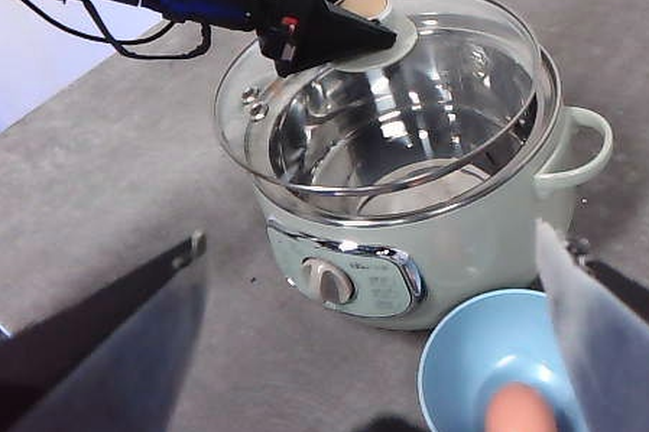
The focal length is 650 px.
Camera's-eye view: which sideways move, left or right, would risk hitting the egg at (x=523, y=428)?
Right.
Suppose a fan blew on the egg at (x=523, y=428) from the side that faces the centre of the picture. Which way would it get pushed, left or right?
Right.
